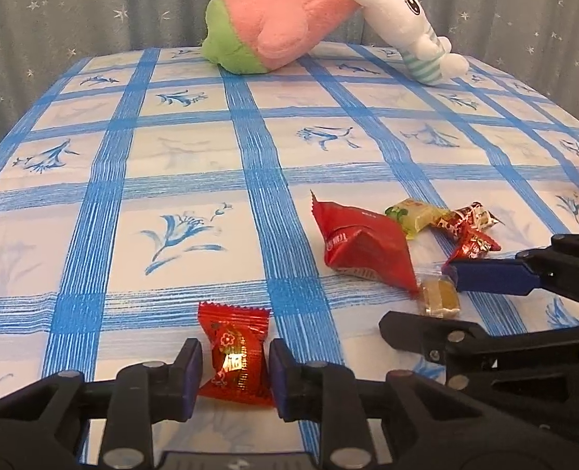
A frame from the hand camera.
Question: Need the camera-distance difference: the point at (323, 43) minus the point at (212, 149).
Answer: 30.9 centimetres

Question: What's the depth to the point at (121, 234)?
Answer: 21.6 centimetres

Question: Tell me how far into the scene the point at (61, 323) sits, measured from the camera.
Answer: 16.4 centimetres

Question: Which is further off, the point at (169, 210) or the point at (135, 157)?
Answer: the point at (135, 157)

